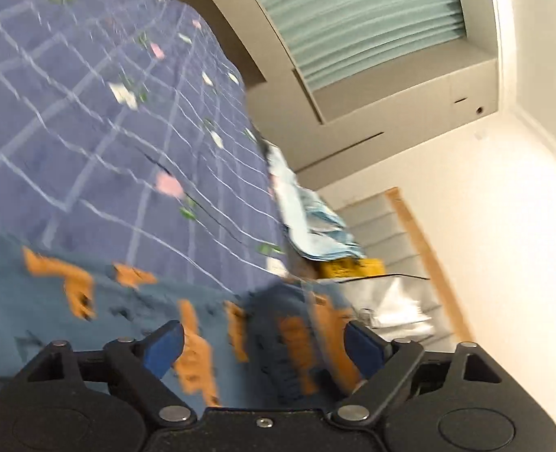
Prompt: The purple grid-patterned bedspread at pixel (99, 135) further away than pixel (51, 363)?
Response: yes

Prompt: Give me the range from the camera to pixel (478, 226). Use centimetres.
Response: ~168.9 cm

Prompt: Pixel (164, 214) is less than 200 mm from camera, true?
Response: no

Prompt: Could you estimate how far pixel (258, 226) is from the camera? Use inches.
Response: ~20.9 in

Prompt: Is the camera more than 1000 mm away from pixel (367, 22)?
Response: yes

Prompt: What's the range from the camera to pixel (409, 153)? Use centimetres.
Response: ~223.2 cm

